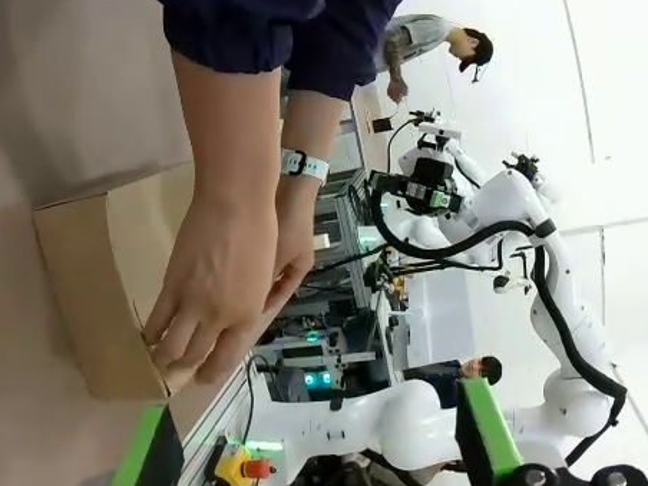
sensor-to-point at <420, 101> distance: 3.83 m
the point at <69, 317> depth: 0.41 m
the point at <628, 261> range from camera: 3.68 m
